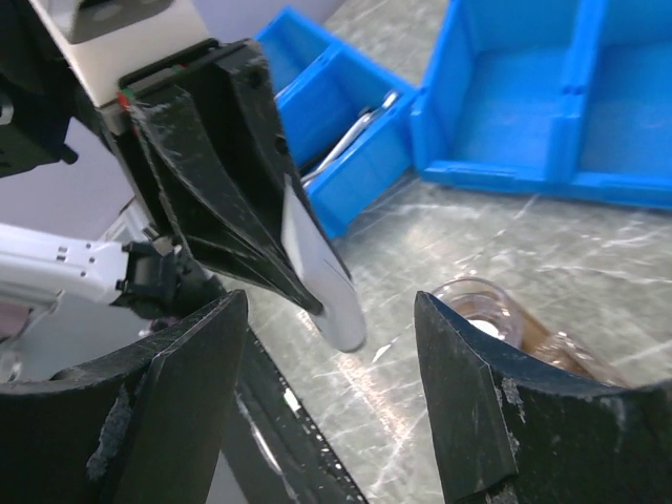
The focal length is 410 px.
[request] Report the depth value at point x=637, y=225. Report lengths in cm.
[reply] 41.9 centimetres.
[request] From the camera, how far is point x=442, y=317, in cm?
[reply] 11.3 centimetres.
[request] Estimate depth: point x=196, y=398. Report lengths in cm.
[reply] 10.0 centimetres.
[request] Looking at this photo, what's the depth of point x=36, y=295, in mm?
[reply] 741 millimetres.
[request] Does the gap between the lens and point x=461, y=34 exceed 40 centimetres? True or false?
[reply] True.
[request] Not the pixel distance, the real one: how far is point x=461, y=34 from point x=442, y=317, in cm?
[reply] 50.2 centimetres.
